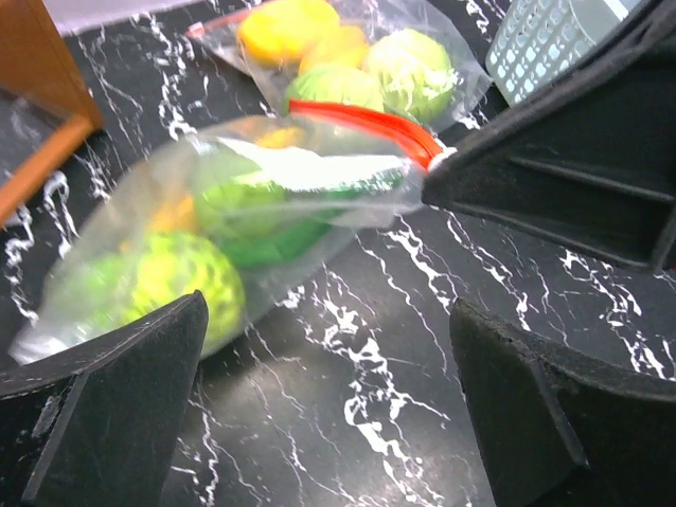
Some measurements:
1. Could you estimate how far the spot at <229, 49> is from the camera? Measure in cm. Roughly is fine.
45 centimeters
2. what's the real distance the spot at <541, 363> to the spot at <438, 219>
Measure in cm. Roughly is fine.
35 centimeters
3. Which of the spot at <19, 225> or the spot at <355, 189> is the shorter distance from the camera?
The spot at <355, 189>
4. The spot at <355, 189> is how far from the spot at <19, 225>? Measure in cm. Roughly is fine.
35 centimeters
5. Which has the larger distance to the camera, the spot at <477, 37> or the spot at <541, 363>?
The spot at <477, 37>
